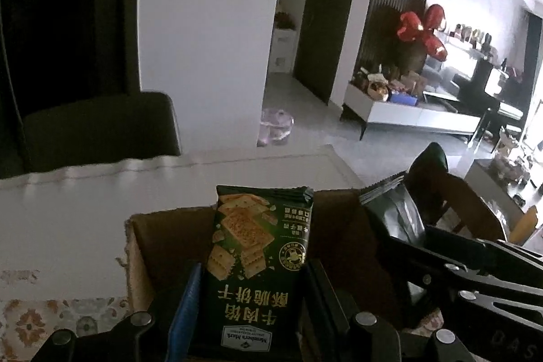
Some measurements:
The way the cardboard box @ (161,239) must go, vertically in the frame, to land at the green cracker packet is down.
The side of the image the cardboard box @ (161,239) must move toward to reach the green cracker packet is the right.
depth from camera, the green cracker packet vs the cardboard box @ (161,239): closer
